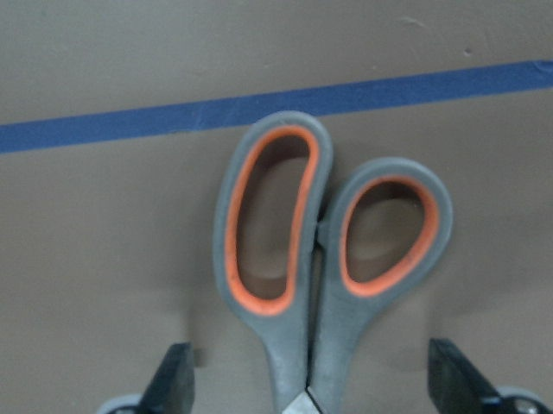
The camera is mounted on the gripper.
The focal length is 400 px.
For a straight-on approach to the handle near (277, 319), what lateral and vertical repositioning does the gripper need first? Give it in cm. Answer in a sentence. Depth aside, aligning with the handle near (277, 319) needs a move of 1.2 cm to the left and 2.2 cm up.
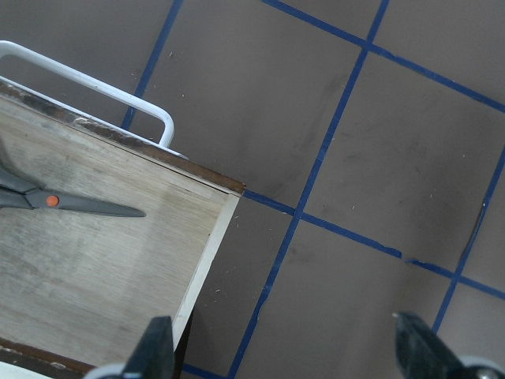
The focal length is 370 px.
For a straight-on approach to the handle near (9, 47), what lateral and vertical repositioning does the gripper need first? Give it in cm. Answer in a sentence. Depth aside, aligning with the handle near (9, 47) needs a move of 21.6 cm to the left and 16.1 cm up.
